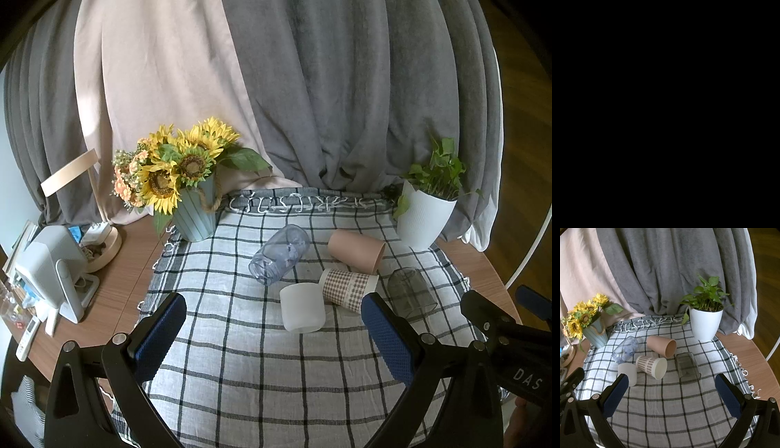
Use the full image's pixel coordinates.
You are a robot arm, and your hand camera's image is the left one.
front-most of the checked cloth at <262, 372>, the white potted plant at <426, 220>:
the checked cloth
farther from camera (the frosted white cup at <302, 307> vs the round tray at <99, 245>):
the round tray
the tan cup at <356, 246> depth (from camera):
37 centimeters
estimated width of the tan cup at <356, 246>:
6 centimeters
